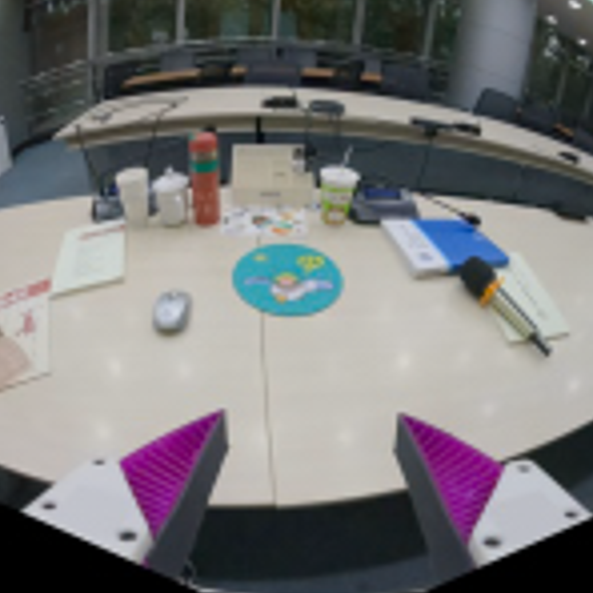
In this picture, how far from the camera is point [214, 370]? Measure in m.
0.53
Figure out the depth difference between point [230, 6] and the closer point [346, 438]
Measure in m.
3.13
How far is point [522, 190] from where the picture was taken? Measure in m.
2.53
